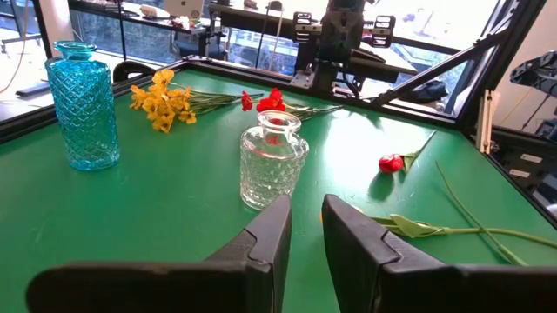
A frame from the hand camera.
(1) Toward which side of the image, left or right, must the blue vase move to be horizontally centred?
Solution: right
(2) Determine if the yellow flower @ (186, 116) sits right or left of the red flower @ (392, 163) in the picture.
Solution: left
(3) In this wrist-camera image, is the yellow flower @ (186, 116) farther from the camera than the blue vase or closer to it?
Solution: farther
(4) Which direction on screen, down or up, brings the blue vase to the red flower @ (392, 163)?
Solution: down
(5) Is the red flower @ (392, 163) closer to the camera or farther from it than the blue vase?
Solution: farther
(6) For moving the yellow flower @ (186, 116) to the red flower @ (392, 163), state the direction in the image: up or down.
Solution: down
